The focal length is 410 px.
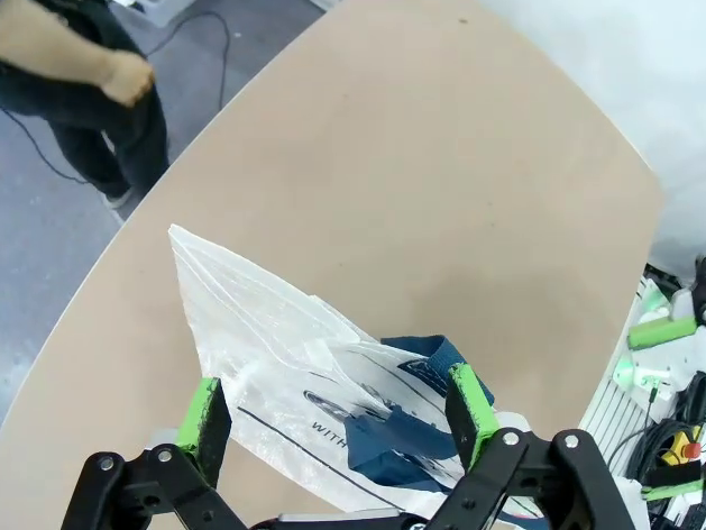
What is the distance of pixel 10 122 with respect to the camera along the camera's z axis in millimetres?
1102

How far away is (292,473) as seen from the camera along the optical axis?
383mm

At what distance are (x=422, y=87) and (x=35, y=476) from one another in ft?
2.162

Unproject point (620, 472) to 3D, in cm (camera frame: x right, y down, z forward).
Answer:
(57.4, 44.1, 65.9)

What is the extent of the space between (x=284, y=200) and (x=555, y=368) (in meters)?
0.393

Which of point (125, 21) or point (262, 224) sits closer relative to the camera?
point (262, 224)

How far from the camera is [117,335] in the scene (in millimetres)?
359

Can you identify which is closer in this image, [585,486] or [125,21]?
[585,486]

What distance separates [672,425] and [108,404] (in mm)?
1058

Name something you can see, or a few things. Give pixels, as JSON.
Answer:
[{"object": "bag", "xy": [272, 353]}]

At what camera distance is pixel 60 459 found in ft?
1.063

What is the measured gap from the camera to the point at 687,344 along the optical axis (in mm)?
561

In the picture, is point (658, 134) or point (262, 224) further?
point (658, 134)

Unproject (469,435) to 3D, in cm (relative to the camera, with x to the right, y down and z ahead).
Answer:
(3.4, 5.0, 10.9)

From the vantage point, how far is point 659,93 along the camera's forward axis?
2.988 ft

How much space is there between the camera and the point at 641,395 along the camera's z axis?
68.0cm

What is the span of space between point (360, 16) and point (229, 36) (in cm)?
109.9

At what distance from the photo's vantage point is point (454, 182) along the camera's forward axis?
1.524ft
